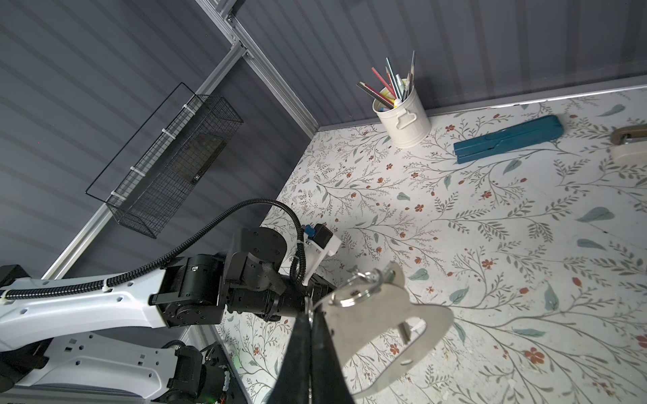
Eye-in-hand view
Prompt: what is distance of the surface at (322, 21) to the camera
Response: 55.6 centimeters

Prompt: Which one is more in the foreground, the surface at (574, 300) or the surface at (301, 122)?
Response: the surface at (574, 300)

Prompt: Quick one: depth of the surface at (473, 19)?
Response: 39.9 centimeters

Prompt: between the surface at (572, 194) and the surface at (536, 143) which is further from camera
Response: the surface at (536, 143)

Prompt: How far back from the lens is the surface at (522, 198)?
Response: 34.5 centimeters

